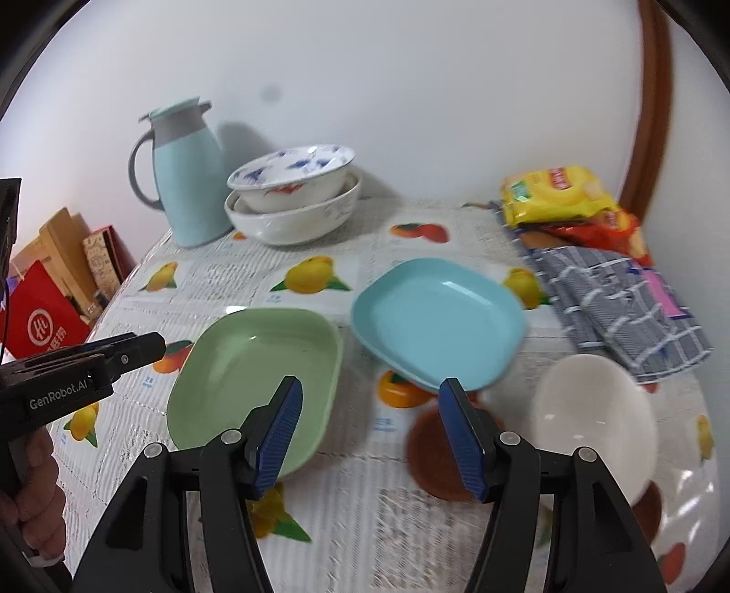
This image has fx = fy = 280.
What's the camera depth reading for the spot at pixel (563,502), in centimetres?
5.0

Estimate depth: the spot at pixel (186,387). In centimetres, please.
20.0

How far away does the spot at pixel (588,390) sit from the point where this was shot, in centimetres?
16.8

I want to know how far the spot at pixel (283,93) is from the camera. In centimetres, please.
34.4

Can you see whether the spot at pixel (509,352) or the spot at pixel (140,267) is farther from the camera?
spot at pixel (140,267)

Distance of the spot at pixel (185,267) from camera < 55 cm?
yes

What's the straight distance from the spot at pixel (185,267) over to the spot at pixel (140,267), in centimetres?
13.1

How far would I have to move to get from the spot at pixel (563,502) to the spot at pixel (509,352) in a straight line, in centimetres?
17.3

